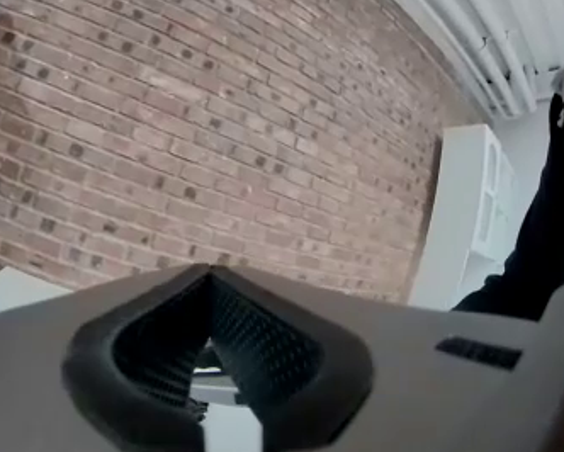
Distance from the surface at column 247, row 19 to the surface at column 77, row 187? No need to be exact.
80 cm.

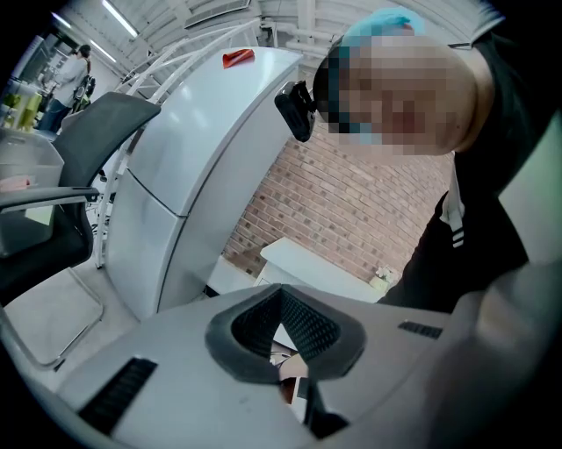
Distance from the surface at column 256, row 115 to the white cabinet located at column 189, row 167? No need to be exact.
32 cm.

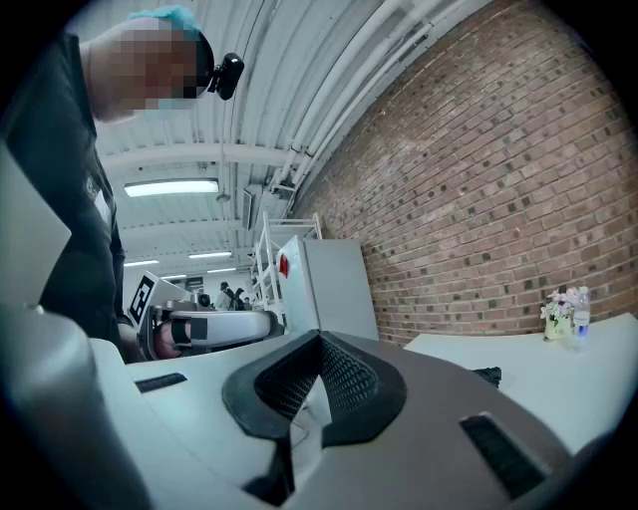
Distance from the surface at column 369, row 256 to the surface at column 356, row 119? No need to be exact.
126 cm.

